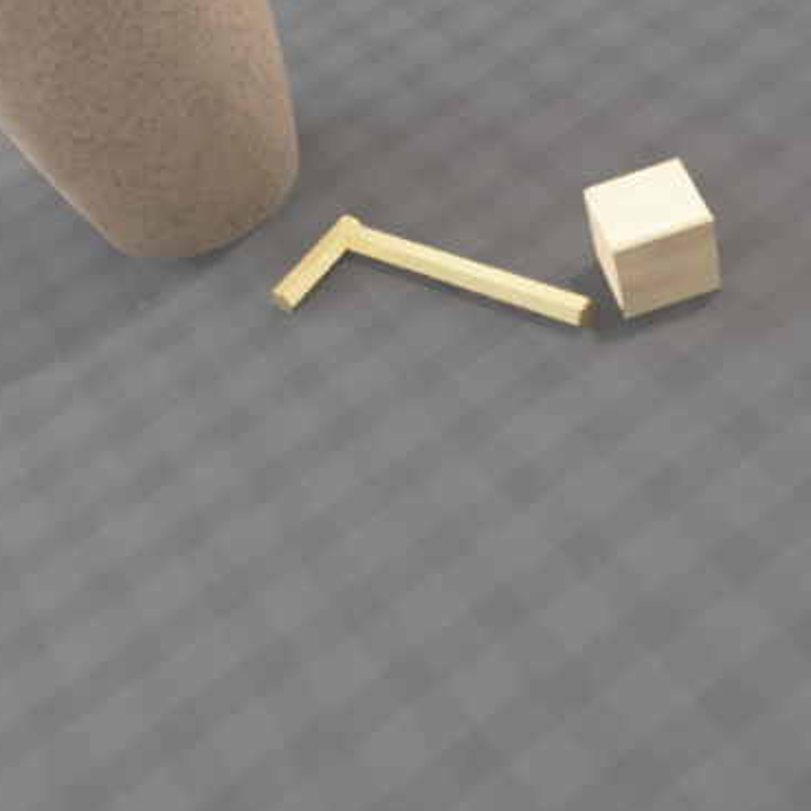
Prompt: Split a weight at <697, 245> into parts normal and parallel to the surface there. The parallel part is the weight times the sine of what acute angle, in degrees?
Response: 90 deg

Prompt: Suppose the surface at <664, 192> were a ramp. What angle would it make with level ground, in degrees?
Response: 0 deg

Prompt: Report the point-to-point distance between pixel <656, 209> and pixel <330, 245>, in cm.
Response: 9.3cm

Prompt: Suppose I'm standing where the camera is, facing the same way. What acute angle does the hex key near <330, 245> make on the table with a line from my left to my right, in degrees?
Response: 37 deg

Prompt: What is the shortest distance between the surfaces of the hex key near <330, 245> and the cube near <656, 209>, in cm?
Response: 0.6cm

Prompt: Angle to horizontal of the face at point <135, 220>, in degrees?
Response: 79 deg

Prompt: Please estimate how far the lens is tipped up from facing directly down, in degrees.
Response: 43 deg

